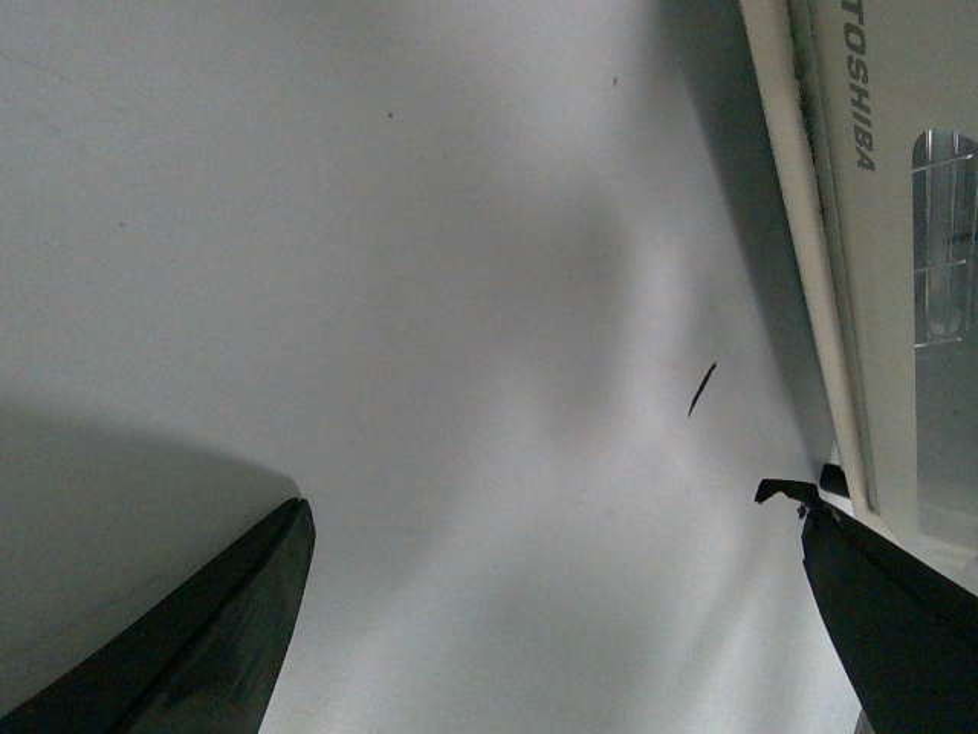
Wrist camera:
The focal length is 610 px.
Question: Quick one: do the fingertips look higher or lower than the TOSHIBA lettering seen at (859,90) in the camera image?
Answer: Lower.

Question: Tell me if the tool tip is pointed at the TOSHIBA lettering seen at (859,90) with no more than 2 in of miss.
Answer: No.

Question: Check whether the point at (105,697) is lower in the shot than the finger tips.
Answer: Yes.

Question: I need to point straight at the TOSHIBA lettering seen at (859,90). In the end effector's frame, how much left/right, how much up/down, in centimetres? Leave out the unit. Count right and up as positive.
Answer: (6.8, 5.8)

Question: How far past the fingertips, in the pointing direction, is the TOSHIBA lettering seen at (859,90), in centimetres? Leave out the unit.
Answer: 6.0

